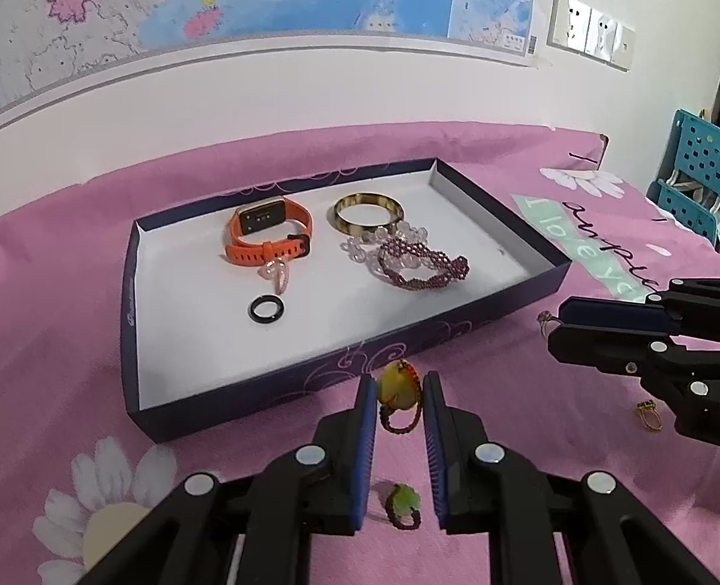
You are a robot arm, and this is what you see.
The camera's distance to the navy tray at (247, 397) comes out to 0.170 metres.
The camera depth at the pink pendant at (276, 273) is 0.256 metres.
The point at (246, 284) appears at a camera distance of 0.254 metres.
Along the camera's viewing axis, the point at (560, 202) is 0.348 metres out.
From the lens, the point at (689, 252) is about 0.322 metres away.
The 3D distance between the point at (366, 549) and the point at (476, 304) comes to 0.147 metres.
